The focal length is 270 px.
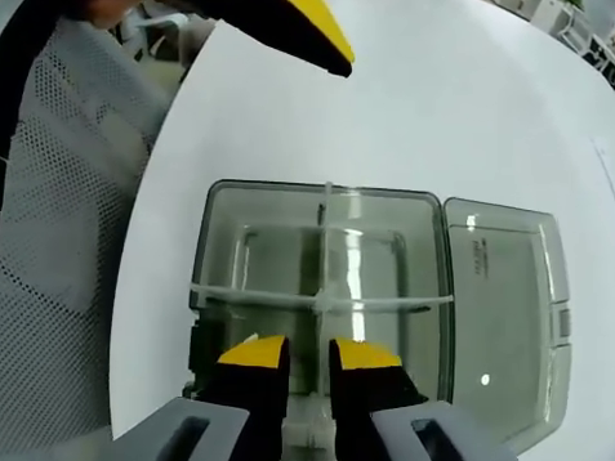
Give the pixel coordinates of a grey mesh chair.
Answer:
(52, 326)

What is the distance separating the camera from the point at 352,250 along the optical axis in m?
0.17

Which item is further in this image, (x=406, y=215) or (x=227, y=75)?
(x=227, y=75)

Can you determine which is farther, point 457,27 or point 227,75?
point 457,27

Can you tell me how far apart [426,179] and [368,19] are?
25.4 centimetres

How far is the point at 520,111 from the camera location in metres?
0.23

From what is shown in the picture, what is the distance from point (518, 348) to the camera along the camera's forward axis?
11.8cm

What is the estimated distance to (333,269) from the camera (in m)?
0.16

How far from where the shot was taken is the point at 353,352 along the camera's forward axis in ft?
0.30

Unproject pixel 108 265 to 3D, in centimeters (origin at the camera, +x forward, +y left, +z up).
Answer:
(18.7, 16.9, -3.2)

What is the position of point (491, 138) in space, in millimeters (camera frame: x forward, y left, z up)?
(204, -175, 85)

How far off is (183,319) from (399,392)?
13.1cm

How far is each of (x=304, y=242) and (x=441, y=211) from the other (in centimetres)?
8.2

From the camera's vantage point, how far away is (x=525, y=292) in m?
0.13

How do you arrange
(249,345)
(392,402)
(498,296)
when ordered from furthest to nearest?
(498,296), (249,345), (392,402)

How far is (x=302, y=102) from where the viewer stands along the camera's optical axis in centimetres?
20.9

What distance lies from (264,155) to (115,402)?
211 millimetres

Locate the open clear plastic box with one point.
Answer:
(208, 251)

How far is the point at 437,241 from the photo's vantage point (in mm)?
131
